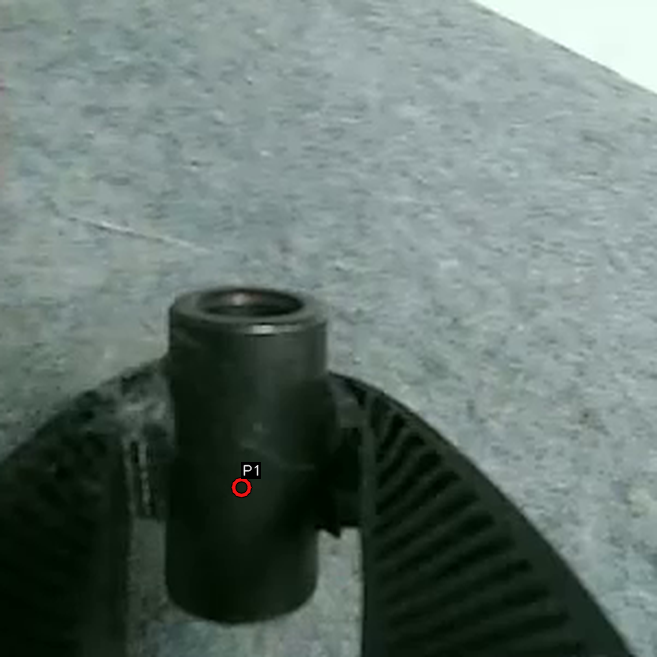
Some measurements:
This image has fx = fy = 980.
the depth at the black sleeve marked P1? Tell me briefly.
Approximately 11.2 cm.
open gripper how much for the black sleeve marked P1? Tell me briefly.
About 2.0 cm.
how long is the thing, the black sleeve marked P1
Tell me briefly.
It's 3.9 cm long.
